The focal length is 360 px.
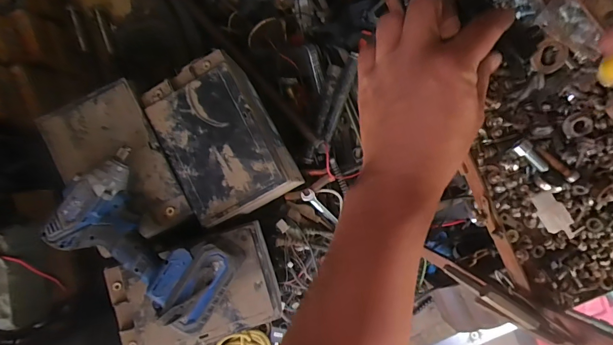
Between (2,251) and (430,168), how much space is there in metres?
0.529

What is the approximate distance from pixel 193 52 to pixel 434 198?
1.966 ft

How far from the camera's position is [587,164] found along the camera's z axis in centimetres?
26.9

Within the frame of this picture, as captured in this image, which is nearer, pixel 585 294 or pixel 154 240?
pixel 585 294

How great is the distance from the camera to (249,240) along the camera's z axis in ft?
1.717

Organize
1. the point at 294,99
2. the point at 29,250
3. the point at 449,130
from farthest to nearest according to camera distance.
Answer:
1. the point at 294,99
2. the point at 29,250
3. the point at 449,130

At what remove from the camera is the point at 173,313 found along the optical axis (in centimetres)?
43.1

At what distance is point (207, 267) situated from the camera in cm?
43.8

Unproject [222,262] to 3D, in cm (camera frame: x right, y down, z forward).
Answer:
(-10.3, 11.0, 44.5)

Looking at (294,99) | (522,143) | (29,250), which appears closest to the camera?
(522,143)

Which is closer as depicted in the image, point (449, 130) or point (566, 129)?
point (449, 130)

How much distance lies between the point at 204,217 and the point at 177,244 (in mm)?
235

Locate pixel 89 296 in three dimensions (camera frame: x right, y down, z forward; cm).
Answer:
(-34.1, 19.4, 57.2)

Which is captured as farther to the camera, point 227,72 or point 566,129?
point 227,72

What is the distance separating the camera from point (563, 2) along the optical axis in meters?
0.255

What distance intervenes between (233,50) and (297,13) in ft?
0.441

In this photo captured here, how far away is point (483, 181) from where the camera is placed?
0.282m

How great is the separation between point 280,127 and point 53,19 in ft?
1.606

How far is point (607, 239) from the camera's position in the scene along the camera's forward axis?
0.278 metres

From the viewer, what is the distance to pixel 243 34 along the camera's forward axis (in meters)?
0.686

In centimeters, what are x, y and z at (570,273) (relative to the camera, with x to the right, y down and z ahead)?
(20.0, 7.7, 27.6)

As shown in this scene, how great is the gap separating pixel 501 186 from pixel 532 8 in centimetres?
13.0

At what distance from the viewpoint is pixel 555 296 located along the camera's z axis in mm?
275
